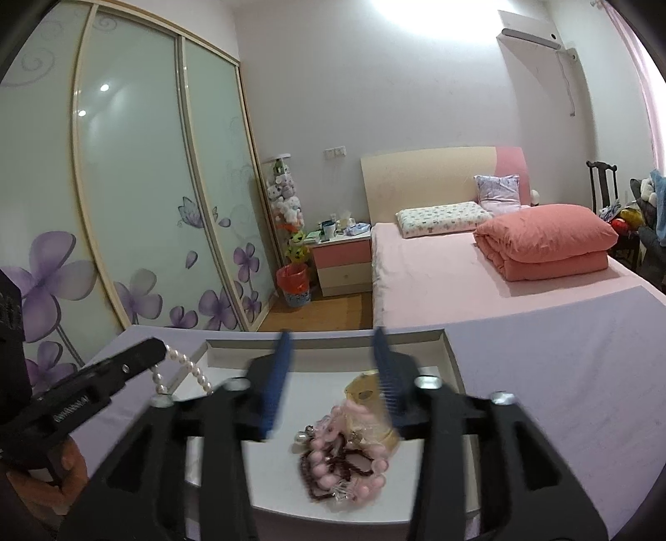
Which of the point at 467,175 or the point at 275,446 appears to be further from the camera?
the point at 467,175

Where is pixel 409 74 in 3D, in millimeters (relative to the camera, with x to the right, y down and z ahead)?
(642, -1632, 1614)

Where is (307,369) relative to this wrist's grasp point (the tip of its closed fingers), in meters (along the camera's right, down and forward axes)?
(-0.032, 0.085, 0.169)

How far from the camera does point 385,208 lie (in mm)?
2015

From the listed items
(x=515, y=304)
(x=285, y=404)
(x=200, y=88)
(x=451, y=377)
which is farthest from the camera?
(x=200, y=88)

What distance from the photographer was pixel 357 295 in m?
2.015

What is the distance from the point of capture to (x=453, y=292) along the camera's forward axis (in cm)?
95.4

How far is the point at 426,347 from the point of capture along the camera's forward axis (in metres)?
0.274

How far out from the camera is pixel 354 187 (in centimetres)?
206.2

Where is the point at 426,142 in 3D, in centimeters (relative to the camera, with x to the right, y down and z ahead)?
(76.7, -105.0, 182.1)

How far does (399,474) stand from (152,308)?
1.175m

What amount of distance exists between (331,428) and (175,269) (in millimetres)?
1243

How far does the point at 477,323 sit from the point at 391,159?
186.2 cm

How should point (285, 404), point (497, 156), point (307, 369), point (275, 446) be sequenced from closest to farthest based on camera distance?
point (275, 446), point (285, 404), point (307, 369), point (497, 156)

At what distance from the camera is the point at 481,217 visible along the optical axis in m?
1.492

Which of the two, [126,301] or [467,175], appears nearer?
[126,301]

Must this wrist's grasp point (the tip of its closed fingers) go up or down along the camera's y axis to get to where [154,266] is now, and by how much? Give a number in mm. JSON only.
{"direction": "up", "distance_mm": 52}

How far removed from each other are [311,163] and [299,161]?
10.5 centimetres

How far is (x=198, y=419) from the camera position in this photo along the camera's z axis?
5.9 cm

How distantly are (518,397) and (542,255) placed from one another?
3.013 feet

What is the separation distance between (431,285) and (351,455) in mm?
965

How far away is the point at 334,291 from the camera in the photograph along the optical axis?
2.045 metres

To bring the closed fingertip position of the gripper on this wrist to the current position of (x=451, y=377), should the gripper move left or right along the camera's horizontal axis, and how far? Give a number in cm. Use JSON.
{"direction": "right", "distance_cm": 11.8}

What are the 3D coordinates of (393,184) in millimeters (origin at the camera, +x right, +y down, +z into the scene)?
(486, -683, 1942)

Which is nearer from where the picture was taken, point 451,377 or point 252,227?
point 451,377

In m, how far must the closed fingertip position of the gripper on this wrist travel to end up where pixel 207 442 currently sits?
0.086

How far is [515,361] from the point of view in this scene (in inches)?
8.87
